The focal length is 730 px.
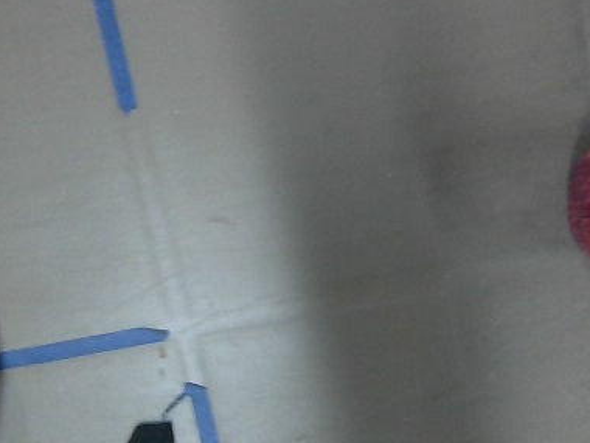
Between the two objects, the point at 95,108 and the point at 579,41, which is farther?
the point at 95,108

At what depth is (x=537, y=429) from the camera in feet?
1.280

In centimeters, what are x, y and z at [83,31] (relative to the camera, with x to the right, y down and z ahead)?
(-10.5, -9.5, 36.5)

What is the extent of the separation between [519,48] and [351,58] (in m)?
0.083

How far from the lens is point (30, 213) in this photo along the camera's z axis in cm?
38.6

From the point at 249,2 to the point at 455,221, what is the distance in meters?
0.151

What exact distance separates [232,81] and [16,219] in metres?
0.135

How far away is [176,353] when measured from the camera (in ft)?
1.299

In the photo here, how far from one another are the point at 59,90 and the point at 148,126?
48 mm

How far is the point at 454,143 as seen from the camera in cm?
36.3

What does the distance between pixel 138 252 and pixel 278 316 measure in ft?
0.265

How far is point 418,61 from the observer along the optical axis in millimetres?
356

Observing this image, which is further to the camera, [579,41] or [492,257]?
[492,257]

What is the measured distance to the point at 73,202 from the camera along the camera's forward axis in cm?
38.3

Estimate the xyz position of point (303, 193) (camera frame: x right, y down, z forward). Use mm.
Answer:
(4, -14, 373)

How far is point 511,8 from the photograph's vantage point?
1.142 ft

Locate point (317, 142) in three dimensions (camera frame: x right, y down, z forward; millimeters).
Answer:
(11, -40, 368)

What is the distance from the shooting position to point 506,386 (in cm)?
38.6

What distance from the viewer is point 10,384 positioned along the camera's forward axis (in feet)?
1.330

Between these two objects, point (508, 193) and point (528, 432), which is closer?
point (508, 193)
